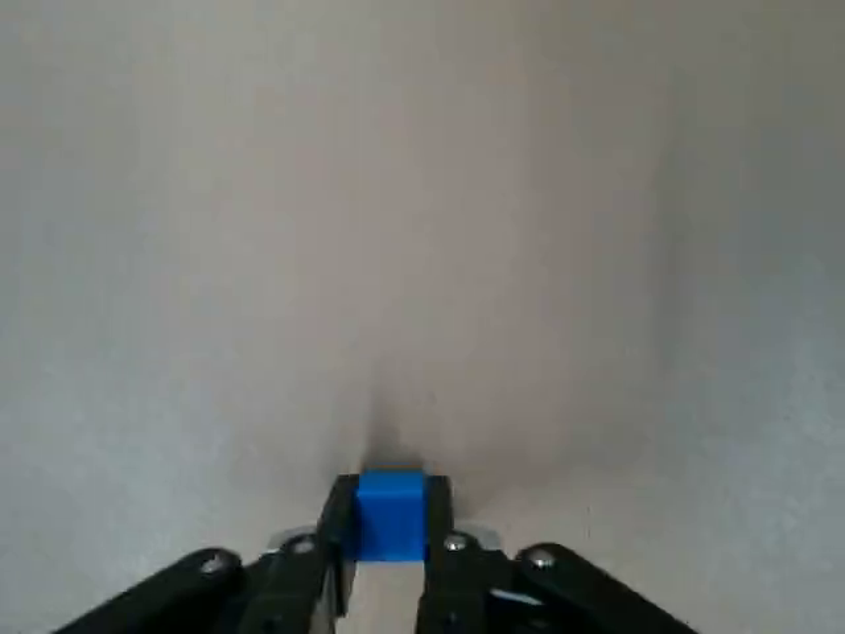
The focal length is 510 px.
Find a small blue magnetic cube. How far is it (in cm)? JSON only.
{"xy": [391, 495], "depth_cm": 13.8}
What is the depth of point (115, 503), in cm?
16.7
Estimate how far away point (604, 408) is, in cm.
16.7
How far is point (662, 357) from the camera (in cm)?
16.7
